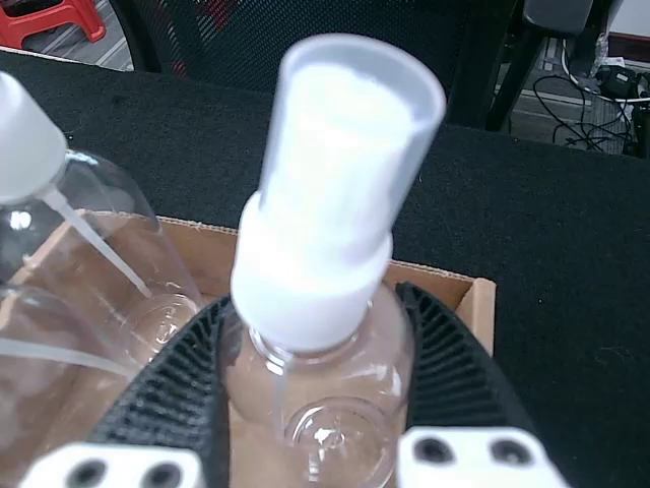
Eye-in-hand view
How far is point (137, 77) from me, looking through this camera (centimetres)? Answer in a sentence. Point (137, 77) is at a depth of 26.3 centimetres.
What's the depth to point (599, 271) (centimetres)? Answer in a sentence. In this image, the depth of point (599, 271) is roughly 18.2 centimetres.
What is the depth value of point (226, 149) (centimetres)? Answer in a sentence. The camera sees point (226, 149) at a depth of 23.0 centimetres.
Distance, point (141, 172) to point (323, 447) (centimetres)? Answer in a sentence. Point (141, 172) and point (323, 447) are 17.1 centimetres apart.
Which one is closer to the lens, point (324, 260) or point (141, 172), in this image? Answer in a sentence. Looking at point (324, 260) and point (141, 172), what sits nearer the lens is point (324, 260).
Any idea how far point (599, 271) is from point (231, 196) (centimetres)? Answer in a sentence. The vector from point (599, 271) to point (231, 196) has a length of 15.8 centimetres.
